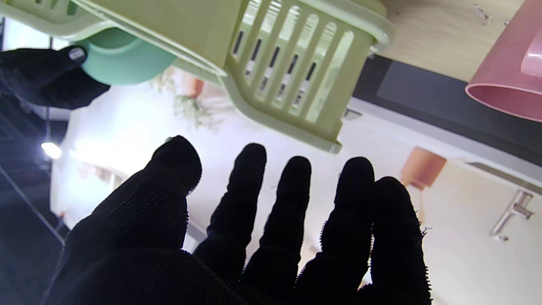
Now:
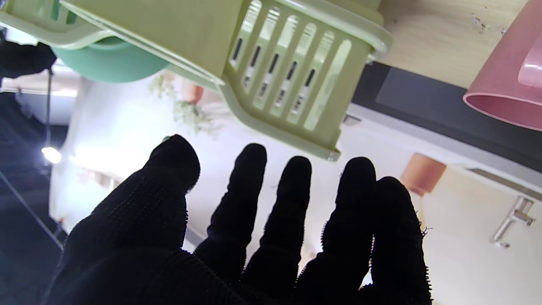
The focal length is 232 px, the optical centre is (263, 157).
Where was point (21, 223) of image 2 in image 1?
[22, 218]
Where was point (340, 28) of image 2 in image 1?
[343, 19]
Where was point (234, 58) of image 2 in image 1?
[235, 52]
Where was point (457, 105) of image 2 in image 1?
[458, 98]
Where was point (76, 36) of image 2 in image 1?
[77, 27]
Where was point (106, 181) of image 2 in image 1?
[106, 176]
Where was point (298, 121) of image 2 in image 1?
[299, 115]
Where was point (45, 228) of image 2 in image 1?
[46, 223]
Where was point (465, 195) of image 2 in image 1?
[465, 188]
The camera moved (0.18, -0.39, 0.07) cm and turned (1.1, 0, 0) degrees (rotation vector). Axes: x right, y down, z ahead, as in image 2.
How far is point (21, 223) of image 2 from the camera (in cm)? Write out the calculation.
Match in image 1: (22, 218)
Lens distortion: small
Without the rotation = (22, 218) rotated by (-1.1, 0, 0) degrees = (21, 223)
Shift in x = 21 − 21 = 0 px, too small to triangulate
Estimated depth ≈ 238.7 cm
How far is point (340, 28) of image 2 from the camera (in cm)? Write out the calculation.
Match in image 1: (343, 19)
Lens distortion: small
Without the rotation = (343, 19) rotated by (-1.1, 0, 0) degrees = (342, 25)
Shift in y = 25 − 28 = -3 px, too small to triangulate
Estimated depth ≈ 23.2 cm
